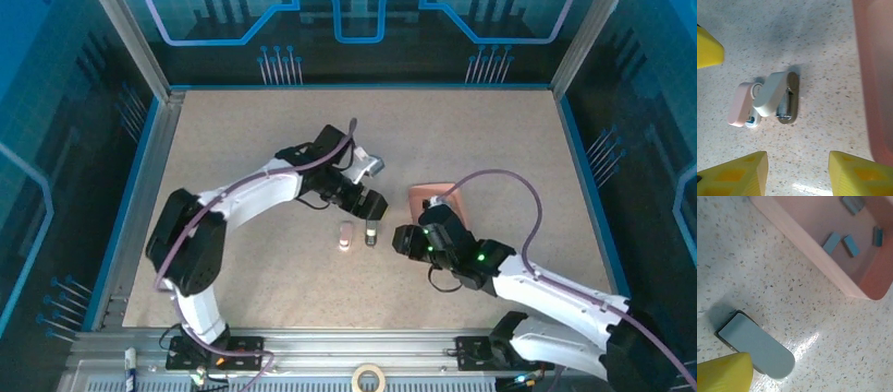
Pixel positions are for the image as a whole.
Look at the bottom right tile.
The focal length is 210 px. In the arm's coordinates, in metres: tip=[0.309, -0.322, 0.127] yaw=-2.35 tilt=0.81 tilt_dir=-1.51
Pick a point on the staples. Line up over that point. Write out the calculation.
Staples: at (832, 242)
Spot straight below the gripper: (768, 341)
Gap right in the image ≈ 0.083 m
Gap up in the image ≈ 0.100 m
Image right, in the arm's axes = (cos(yaw), sin(yaw)) = (cos(-2.35), sin(-2.35)) = (-0.703, -0.711)
Image up, in the arm's axes = (-sin(yaw), cos(yaw)) = (0.711, -0.703)
Move = gap right * image right + gap up * image up = 0.083 * (-0.703, -0.711) + 0.100 * (0.711, -0.703) = (0.013, -0.129) m
Target = tip + move = (0.309, -0.322) + (0.013, -0.129) = (0.322, -0.451) m
Distance to move = sqrt(0.013^2 + (-0.129)^2) = 0.130 m
Already lined up (within 0.02 m)? 0.130 >= 0.02, so no
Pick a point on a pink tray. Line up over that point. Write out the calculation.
Pink tray: at (796, 236)
Spot straight below the gripper: (768, 341)
Gap right in the image ≈ 0.029 m
Gap up in the image ≈ 0.092 m
Image right, in the arm's axes = (cos(yaw), sin(yaw)) = (cos(-2.35), sin(-2.35)) = (-0.703, -0.711)
Image up, in the arm's axes = (-sin(yaw), cos(yaw)) = (0.711, -0.703)
Move = gap right * image right + gap up * image up = 0.029 * (-0.703, -0.711) + 0.092 * (0.711, -0.703) = (0.045, -0.085) m
Target = tip + move = (0.309, -0.322) + (0.045, -0.085) = (0.354, -0.407) m
Distance to move = sqrt(0.045^2 + (-0.085)^2) = 0.096 m
Already lined up (within 0.02 m)? 0.096 >= 0.02, so no
